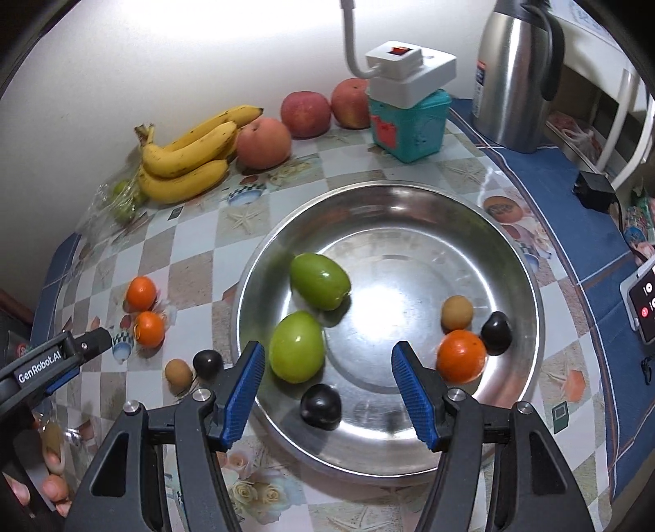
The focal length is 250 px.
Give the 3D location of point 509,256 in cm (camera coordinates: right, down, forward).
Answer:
(14.9, -2.0, 16.4)

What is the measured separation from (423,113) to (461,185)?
3.56 inches

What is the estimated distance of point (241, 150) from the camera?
0.892ft

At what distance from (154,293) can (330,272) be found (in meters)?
0.202

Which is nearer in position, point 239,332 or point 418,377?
point 418,377

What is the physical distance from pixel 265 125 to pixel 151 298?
0.798 feet

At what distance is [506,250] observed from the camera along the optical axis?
0.544 feet

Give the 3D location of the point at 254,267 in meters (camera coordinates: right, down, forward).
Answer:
(-0.058, -0.011, 0.195)

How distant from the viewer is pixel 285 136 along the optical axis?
10.74 inches

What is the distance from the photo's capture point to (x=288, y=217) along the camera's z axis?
21.2 centimetres

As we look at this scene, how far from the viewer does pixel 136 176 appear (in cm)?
29.7

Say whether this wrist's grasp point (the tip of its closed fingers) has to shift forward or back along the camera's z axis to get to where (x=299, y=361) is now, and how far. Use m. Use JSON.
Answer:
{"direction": "forward", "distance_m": 0.027}

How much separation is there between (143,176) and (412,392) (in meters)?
0.436

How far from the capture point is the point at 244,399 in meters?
0.083

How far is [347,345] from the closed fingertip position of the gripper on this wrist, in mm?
61

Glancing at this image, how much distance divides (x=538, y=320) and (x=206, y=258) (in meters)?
0.312

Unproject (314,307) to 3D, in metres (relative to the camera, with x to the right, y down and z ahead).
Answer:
(-0.009, 0.021, 0.204)

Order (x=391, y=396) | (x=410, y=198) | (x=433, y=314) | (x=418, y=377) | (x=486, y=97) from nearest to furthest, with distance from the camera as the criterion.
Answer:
1. (x=418, y=377)
2. (x=391, y=396)
3. (x=433, y=314)
4. (x=410, y=198)
5. (x=486, y=97)

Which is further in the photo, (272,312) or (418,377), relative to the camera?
(272,312)

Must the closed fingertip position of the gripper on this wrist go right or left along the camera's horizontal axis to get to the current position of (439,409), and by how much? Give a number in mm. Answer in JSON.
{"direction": "right", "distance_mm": 36}

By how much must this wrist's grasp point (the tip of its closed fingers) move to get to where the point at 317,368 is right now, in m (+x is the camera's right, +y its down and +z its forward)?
(-0.007, 0.022, 0.033)

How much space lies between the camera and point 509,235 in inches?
6.50

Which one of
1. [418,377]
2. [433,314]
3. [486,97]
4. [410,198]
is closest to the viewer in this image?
[418,377]

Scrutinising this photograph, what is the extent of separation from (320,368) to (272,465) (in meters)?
0.089

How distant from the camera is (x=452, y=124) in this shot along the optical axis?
0.976ft

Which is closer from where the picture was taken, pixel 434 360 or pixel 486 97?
pixel 434 360

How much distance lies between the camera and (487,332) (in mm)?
154
